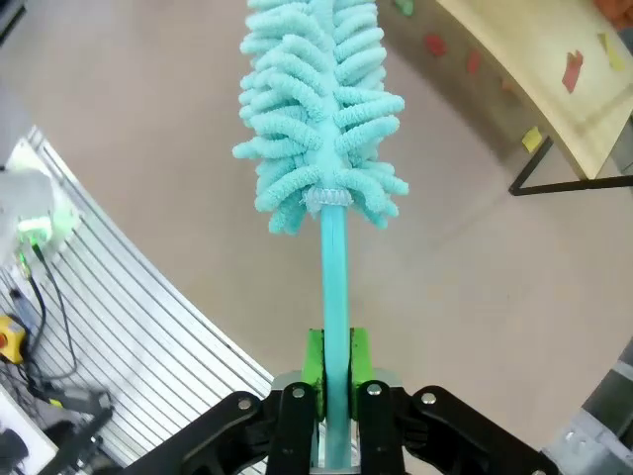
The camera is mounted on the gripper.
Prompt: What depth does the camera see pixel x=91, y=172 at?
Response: Approximately 41.5 cm.

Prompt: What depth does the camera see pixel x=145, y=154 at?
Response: Approximately 41.4 cm.

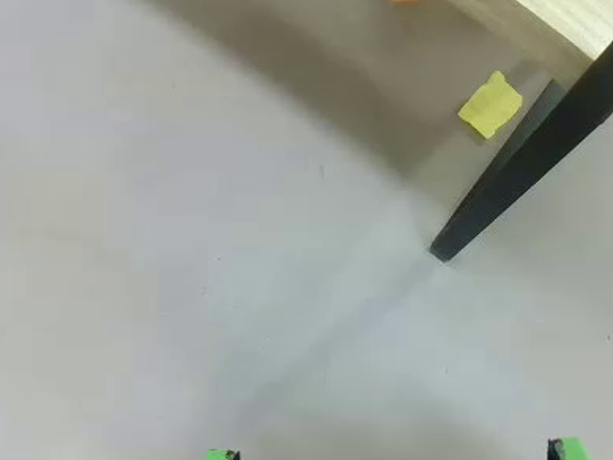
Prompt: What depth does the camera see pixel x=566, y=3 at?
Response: Approximately 11.4 cm.

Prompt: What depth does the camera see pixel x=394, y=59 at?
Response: Approximately 29.2 cm.

